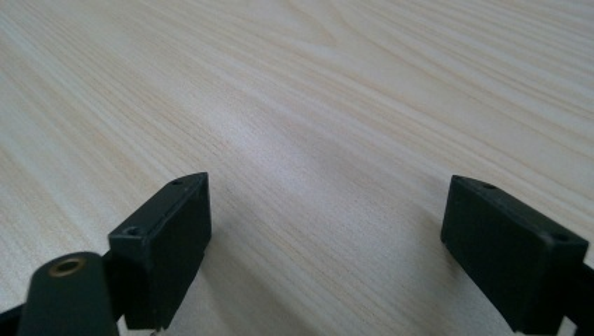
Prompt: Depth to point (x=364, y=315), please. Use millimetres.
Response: Roughly 90 mm

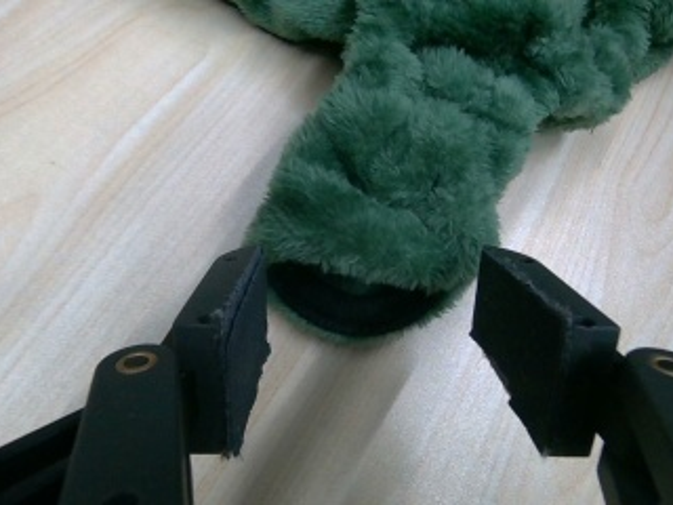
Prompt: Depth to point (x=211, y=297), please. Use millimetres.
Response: Roughly 75 mm

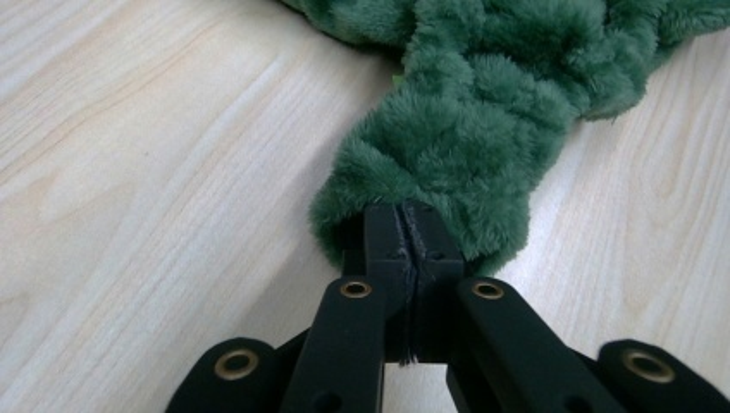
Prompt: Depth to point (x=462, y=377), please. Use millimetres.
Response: Roughly 72 mm

